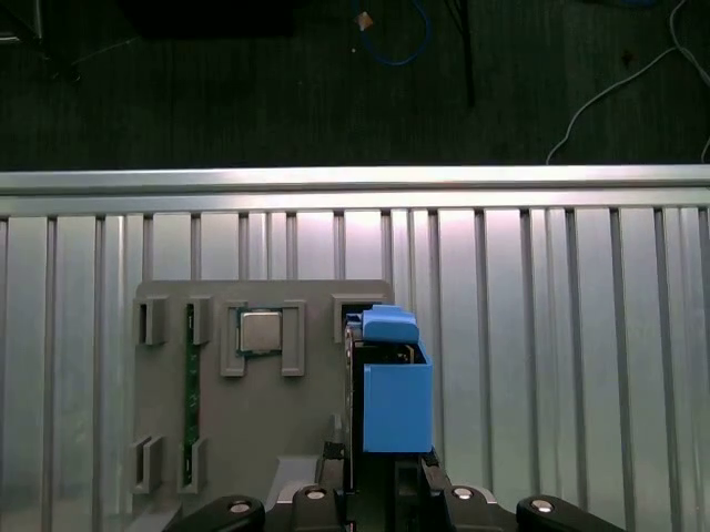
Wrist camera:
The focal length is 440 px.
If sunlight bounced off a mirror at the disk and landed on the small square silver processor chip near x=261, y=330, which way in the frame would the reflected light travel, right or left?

left

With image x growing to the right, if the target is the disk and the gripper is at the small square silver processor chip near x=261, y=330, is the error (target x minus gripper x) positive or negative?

positive

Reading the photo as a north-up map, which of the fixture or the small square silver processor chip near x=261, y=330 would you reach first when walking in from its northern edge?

the small square silver processor chip

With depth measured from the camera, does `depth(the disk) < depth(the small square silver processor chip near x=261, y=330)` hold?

yes

